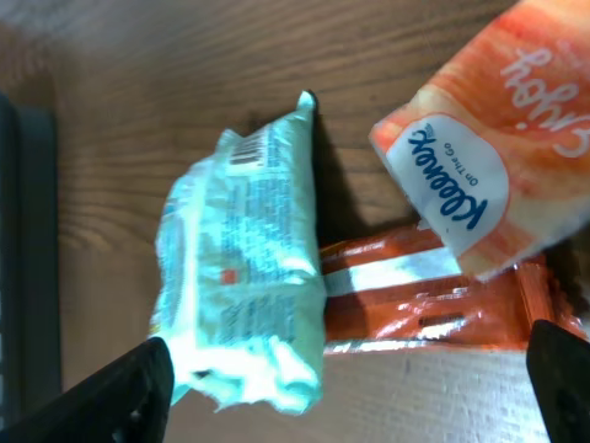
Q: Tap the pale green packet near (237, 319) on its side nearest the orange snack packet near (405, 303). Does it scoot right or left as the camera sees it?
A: Left.
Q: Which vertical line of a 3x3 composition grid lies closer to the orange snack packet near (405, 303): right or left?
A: Right.
